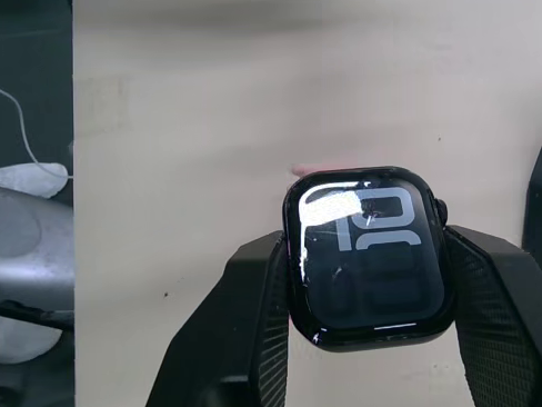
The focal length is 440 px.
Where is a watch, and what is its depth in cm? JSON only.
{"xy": [370, 283], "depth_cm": 8.7}
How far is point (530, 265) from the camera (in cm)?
7.2
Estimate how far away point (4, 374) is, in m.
0.833
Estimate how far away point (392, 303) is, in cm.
8.5
